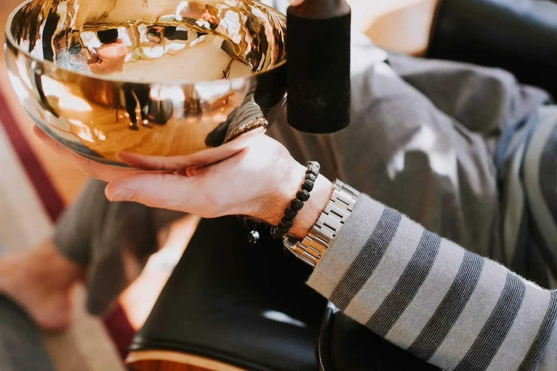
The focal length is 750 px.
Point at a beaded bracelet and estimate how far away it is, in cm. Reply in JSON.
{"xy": [297, 201], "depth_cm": 52.1}
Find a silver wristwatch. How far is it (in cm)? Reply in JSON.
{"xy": [325, 225], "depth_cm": 51.6}
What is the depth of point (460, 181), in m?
0.636
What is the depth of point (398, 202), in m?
0.637
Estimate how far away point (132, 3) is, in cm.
54.2
